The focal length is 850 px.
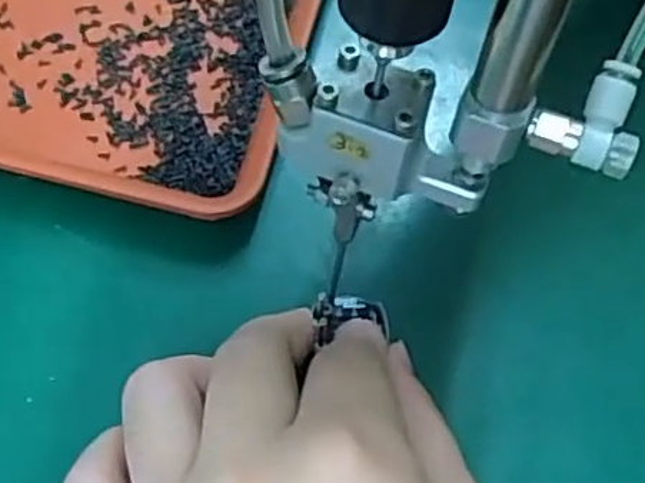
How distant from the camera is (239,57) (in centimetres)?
32.4

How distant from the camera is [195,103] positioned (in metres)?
0.311

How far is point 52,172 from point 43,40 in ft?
0.237

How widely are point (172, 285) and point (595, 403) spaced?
5.63 inches

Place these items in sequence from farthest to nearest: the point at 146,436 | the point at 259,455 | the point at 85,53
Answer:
1. the point at 85,53
2. the point at 146,436
3. the point at 259,455

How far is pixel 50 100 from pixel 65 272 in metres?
0.068

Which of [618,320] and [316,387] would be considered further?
[618,320]

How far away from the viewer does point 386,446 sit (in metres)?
0.181

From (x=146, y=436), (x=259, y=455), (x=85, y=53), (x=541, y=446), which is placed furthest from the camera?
(x=85, y=53)

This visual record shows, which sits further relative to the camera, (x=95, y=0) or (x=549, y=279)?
(x=95, y=0)

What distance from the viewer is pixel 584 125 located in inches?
7.02

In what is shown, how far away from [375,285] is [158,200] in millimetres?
76

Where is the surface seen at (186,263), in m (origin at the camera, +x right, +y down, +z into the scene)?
(-0.046, 0.008, 0.288)

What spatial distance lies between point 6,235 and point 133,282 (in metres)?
0.046

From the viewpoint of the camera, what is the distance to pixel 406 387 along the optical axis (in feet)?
0.792

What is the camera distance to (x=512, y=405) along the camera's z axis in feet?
0.897

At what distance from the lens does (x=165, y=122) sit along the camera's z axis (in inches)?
12.07

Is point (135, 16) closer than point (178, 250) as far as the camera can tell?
No

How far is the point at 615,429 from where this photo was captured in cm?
27.0

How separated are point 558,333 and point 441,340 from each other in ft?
0.128

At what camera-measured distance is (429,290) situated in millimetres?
284

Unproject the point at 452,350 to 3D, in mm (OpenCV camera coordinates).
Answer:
(43, 36, 279)

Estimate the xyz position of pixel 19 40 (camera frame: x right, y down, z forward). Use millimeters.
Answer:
(-114, -76, 318)
